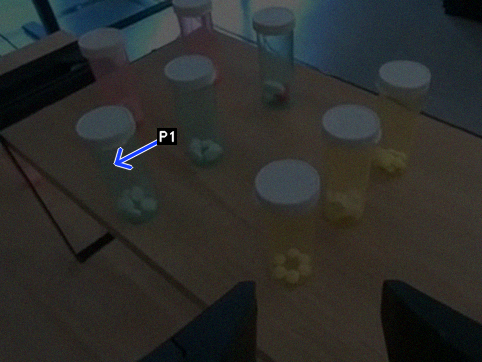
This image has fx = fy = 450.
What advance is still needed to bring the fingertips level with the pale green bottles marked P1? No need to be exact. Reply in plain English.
Along the gripper's pointing direction, the pale green bottles marked P1 lies ahead of the fingertips by 5 inches.

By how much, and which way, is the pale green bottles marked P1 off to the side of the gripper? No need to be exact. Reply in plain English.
With respect to the gripper tips, the lateral displacement of the pale green bottles marked P1 is 4 inches to the left.

